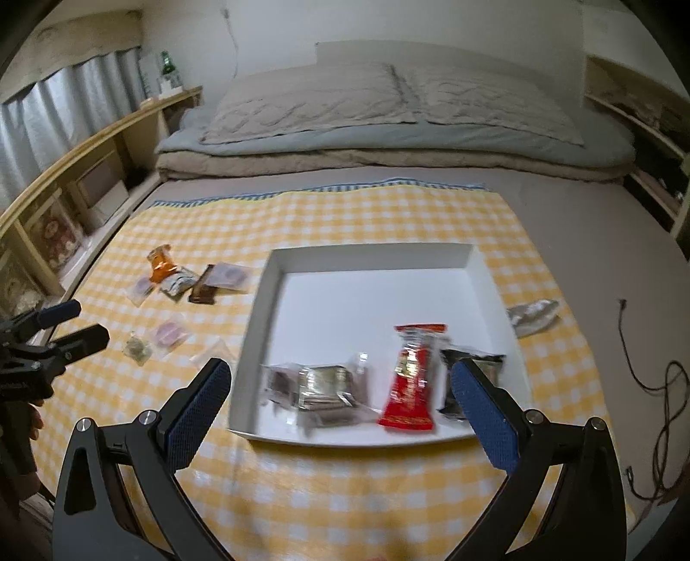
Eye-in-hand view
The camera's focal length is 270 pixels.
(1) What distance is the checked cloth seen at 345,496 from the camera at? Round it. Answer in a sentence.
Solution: It's 20 centimetres away.
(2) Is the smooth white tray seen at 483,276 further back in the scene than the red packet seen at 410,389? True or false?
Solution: True.
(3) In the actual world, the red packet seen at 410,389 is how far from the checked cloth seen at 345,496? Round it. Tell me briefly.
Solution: 14 centimetres
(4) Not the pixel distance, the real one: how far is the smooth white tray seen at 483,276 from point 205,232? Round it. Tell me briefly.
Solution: Looks like 55 centimetres.
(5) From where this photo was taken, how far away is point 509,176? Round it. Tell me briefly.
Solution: Close to 65 centimetres.
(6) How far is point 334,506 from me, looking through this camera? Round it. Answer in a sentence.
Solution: The depth is 20 centimetres.
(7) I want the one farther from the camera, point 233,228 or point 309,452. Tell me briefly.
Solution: Point 233,228, I'd say.
